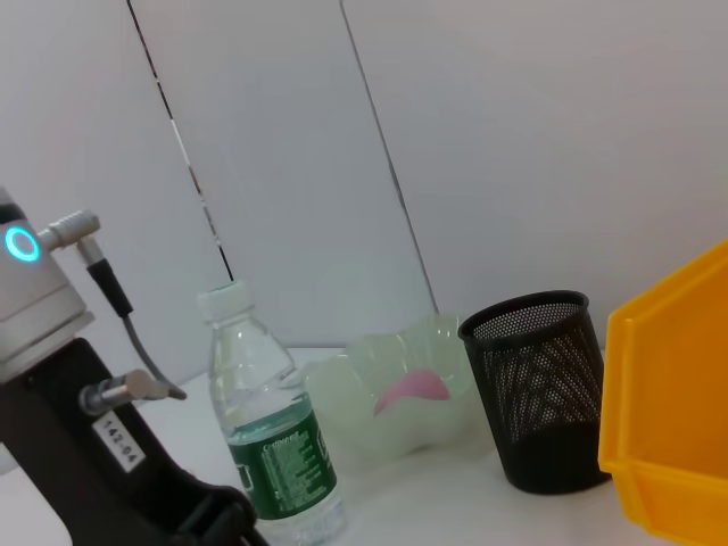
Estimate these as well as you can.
Comparing how far the spot at (x=602, y=233) and the green-labelled bottle at pixel (x=267, y=432) are from the camera, the farther is the spot at (x=602, y=233).
Comparing how far the translucent fruit plate at pixel (x=342, y=398) and the spot at (x=188, y=404) are from the camera, the farther is the spot at (x=188, y=404).
Comparing how far the spot at (x=36, y=371) and the spot at (x=238, y=240) are from the camera, the farther is the spot at (x=238, y=240).
Comparing how far the spot at (x=396, y=338) and the spot at (x=24, y=142) are from the camera, the farther is the spot at (x=24, y=142).
Going straight from the translucent fruit plate at pixel (x=342, y=398) to the spot at (x=238, y=240) covers 0.43 m.
The distance between the lens and the spot at (x=668, y=305) is 0.34 m.
The distance separating the spot at (x=188, y=404) and the green-labelled bottle at pixel (x=267, y=432) is roughly 0.48 m.
